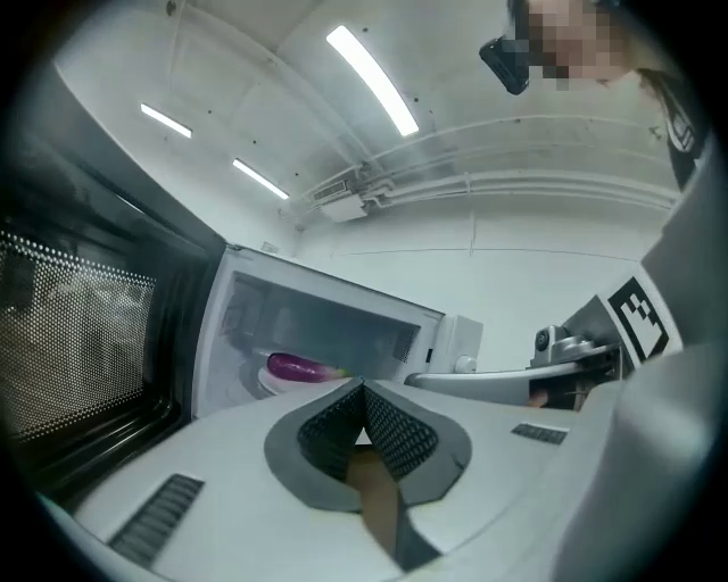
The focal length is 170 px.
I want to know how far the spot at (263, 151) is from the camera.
Approximately 2397 mm.
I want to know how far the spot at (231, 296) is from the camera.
Approximately 194 mm.
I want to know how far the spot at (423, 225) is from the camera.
Approximately 2393 mm.
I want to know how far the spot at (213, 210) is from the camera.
Approximately 2628 mm.
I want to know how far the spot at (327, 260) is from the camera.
Approximately 3429 mm.
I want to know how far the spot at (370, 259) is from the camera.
Approximately 2762 mm.
